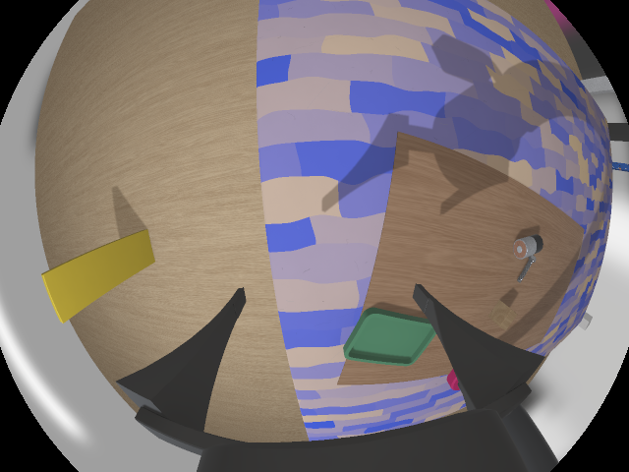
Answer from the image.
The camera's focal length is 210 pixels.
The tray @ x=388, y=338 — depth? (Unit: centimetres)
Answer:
approx. 20.8 cm
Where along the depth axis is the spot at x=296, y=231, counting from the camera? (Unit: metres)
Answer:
approx. 0.181 m
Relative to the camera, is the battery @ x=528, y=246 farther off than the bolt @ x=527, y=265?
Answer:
no
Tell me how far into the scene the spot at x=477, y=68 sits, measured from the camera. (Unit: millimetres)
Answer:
approx. 131 mm
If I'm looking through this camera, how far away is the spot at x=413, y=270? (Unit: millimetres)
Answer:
approx. 189 mm
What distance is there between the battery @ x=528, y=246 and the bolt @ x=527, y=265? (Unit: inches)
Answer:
approx. 2.3 in
